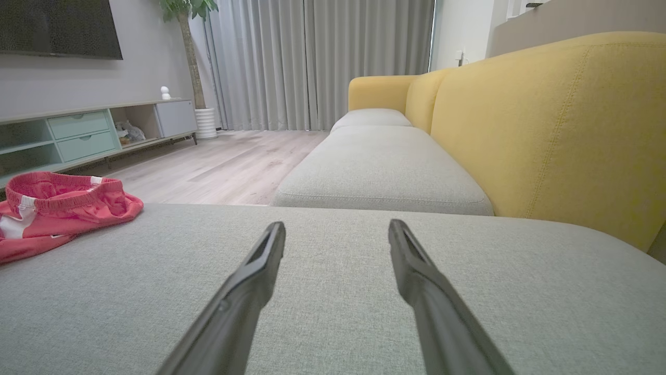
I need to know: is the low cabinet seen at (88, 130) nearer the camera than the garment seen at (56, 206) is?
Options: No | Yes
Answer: No
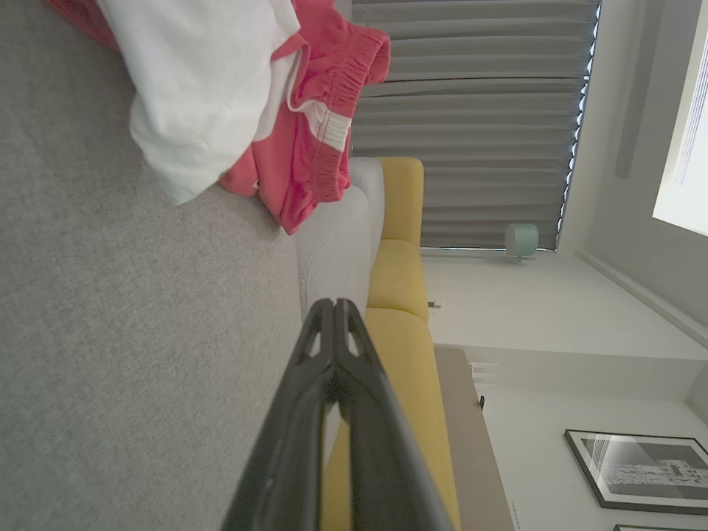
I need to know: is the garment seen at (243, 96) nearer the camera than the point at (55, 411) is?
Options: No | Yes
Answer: No
